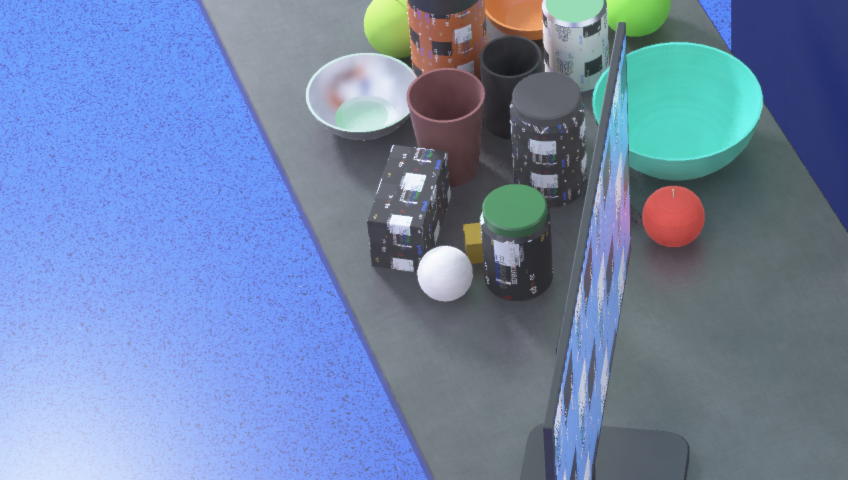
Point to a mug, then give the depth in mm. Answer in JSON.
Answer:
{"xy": [504, 76], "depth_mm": 3758}

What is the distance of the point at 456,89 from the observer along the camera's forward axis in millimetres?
3762

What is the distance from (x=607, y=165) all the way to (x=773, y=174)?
1.883 ft

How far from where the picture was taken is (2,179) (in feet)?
15.84

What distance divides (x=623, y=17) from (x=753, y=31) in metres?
0.62

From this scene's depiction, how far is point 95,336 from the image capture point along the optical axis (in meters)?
4.61

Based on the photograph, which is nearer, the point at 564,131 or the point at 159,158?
the point at 564,131

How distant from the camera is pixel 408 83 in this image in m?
3.86

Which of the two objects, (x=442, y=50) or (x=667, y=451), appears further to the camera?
(x=442, y=50)

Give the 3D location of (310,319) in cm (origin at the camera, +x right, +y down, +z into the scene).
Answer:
(-15.6, 10.9, 460.4)

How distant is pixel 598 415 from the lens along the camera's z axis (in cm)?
332.8

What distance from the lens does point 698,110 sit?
3825mm

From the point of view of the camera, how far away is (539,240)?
3590 mm

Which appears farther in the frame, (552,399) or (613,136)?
(613,136)

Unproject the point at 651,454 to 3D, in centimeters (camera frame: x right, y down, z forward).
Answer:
(23.6, 22.2, 348.0)

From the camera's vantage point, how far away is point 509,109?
379.2cm

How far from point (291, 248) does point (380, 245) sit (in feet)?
3.39

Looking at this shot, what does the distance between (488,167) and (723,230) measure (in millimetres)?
282
